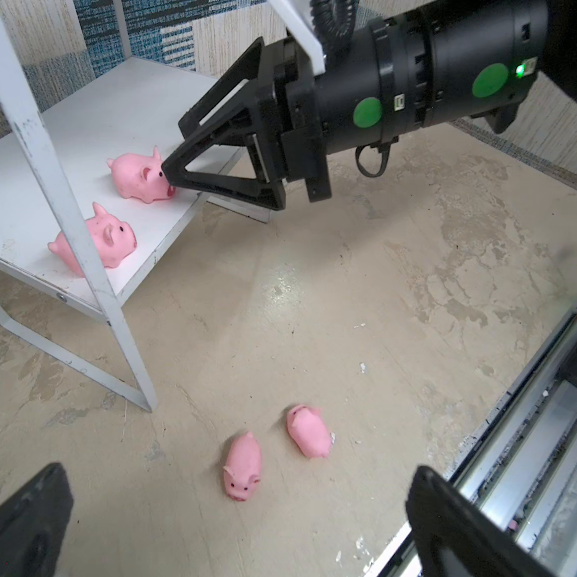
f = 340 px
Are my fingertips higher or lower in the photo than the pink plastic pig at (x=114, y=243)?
Lower.
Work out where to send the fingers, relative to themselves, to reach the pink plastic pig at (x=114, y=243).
Left 7.7 cm, then up 1.8 cm, then forward 14.0 cm.
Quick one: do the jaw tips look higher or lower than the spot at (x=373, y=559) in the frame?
Higher.
